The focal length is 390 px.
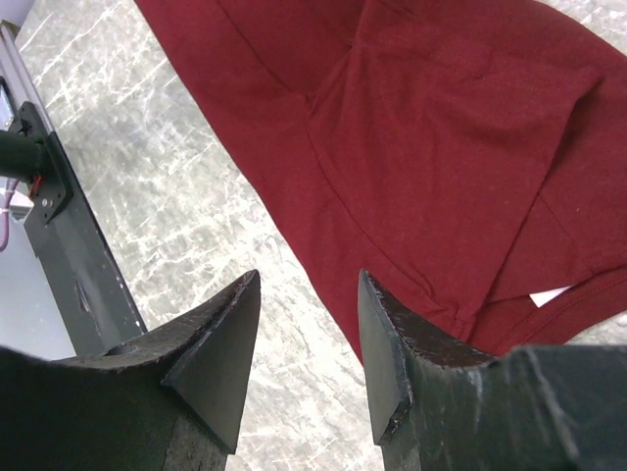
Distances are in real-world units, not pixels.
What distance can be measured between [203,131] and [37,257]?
13.31 inches

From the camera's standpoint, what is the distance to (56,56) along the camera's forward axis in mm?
560

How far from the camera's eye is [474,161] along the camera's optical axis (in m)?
0.27

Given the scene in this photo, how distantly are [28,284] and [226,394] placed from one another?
23.41 inches

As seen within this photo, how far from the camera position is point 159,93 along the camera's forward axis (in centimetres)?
44.2

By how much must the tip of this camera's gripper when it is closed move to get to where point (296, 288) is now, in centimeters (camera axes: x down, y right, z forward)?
(3.0, -1.6, 18.6)

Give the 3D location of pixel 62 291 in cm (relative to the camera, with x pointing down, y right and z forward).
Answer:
(7.7, -34.0, 50.1)

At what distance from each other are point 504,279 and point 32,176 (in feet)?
1.99

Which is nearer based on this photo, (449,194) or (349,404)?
(449,194)

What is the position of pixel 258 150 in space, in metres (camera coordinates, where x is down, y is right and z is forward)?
(-0.077, -0.059, 0.360)

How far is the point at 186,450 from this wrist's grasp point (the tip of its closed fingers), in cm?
8.1

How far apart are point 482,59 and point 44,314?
600 millimetres

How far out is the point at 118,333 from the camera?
1.457 ft

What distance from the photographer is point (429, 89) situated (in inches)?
11.24

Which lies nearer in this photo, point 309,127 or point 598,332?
point 598,332

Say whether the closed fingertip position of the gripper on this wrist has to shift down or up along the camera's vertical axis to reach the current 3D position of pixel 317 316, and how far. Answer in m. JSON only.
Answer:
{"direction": "down", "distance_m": 0.051}

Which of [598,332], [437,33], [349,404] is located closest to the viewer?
[598,332]

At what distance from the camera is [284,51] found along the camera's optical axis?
0.35 m

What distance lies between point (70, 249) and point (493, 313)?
19.99 inches

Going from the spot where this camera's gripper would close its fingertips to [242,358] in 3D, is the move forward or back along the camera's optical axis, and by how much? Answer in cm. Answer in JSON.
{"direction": "back", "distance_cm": 3.1}

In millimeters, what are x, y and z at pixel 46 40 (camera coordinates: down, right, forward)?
(-292, -417, 578)

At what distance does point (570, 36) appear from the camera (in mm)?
243

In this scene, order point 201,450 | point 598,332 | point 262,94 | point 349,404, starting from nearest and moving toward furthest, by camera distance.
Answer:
point 201,450 → point 598,332 → point 349,404 → point 262,94

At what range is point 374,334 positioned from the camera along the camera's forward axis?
0.331ft

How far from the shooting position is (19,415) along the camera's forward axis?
3.8 cm

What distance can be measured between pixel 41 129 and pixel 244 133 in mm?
381

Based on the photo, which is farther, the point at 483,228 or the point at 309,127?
the point at 309,127
